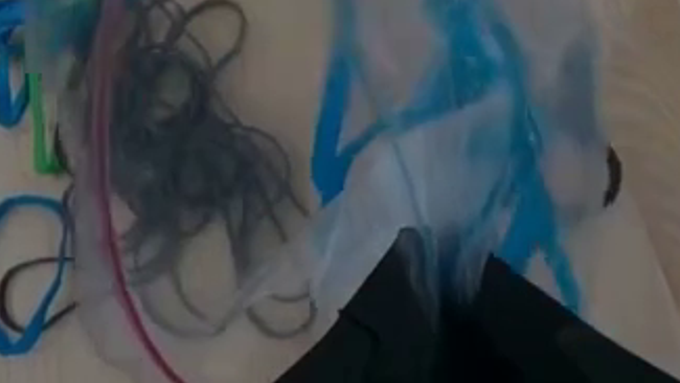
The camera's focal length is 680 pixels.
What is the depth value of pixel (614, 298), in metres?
0.236 meters
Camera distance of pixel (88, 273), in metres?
0.290 meters
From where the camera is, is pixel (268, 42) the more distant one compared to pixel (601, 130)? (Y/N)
Y
